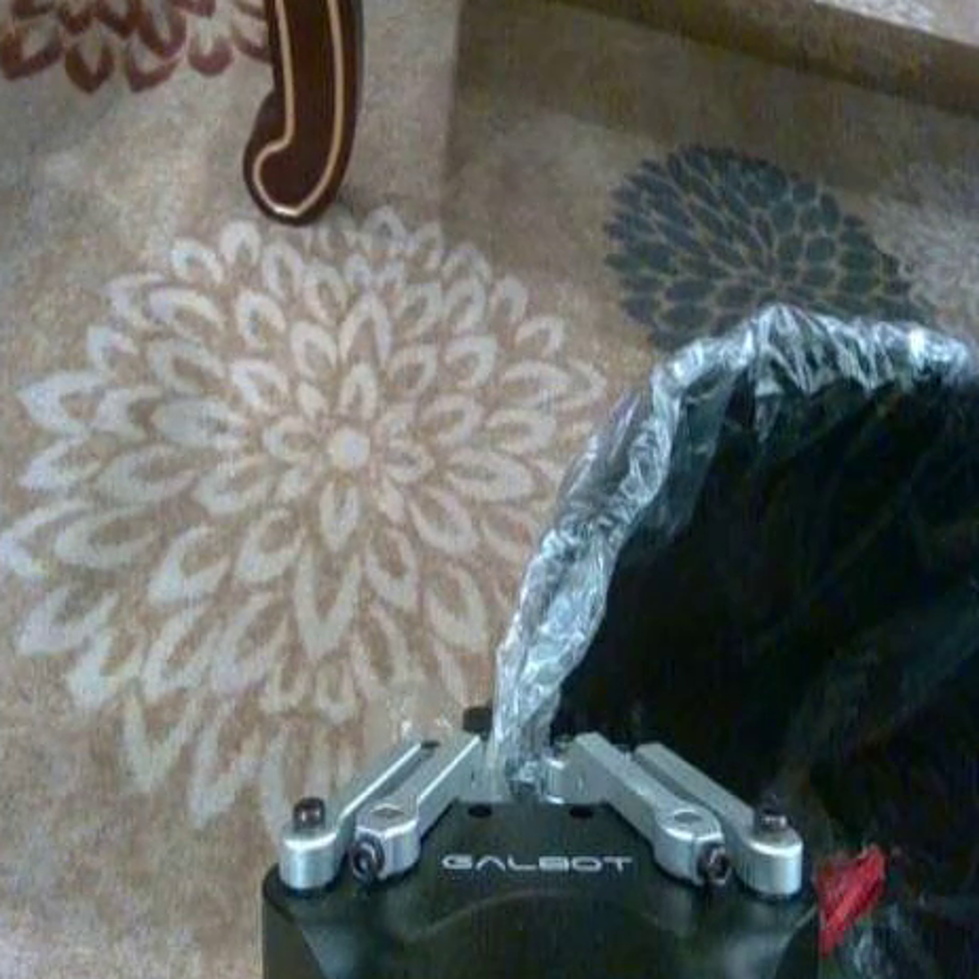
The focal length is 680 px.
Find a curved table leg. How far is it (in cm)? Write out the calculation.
Position in the image: (299, 146)
Endpoints: (268, 97), (358, 107)
Apparent span = √((358 − 268)² + (107 − 97)²) = 91 px
Real span ≈ 7.2 cm
Depth = focal length × real span ÷ apparent span = 680 × 7.2 ÷ 91 = 53.8 cm
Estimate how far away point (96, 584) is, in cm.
42.3
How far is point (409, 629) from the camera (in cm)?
44.9
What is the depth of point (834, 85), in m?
0.93
